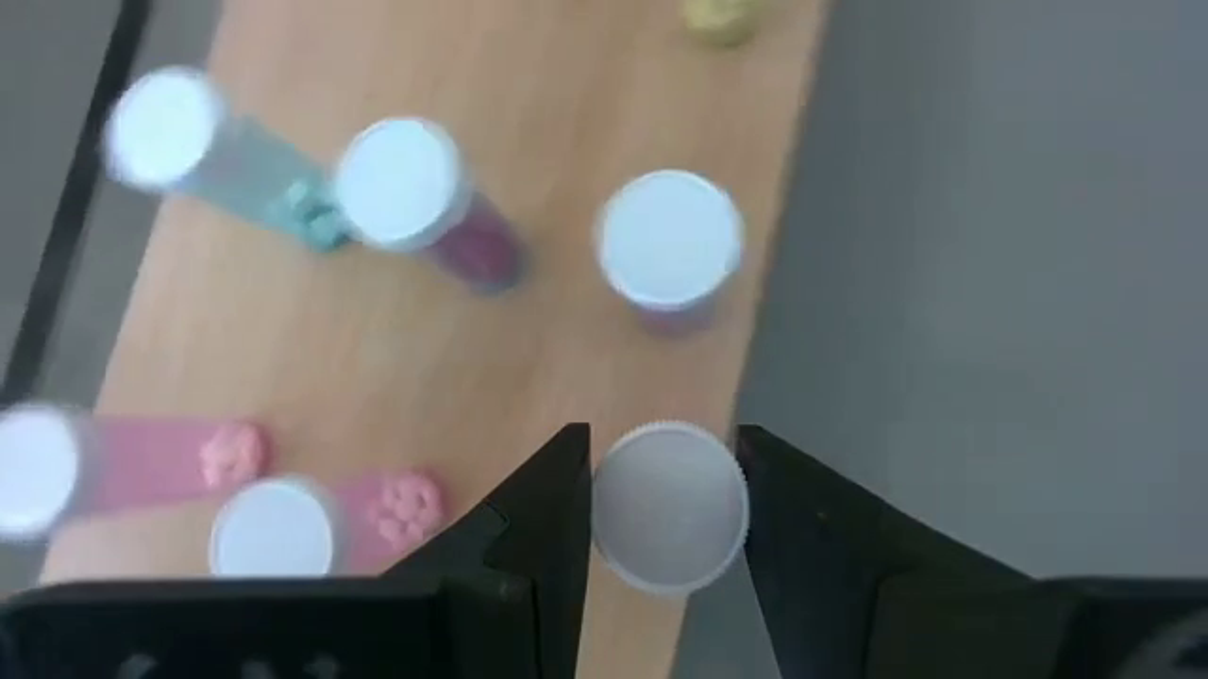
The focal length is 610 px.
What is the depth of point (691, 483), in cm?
9.6
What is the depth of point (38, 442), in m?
0.124
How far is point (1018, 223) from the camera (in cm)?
20.8
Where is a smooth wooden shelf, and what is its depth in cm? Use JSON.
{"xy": [548, 378], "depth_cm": 17.6}
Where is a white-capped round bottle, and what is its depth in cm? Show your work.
Pixel: (665, 508)
Edge pixels: (666, 594), (675, 422)
Span in the image = sqrt((675 - 666)**2 + (594 - 422)**2) = 172 px
Actual span ~ 2.6 cm
Depth = focal length * actual span / span in the image = 610 * 2.6 / 172 = 9.2 cm
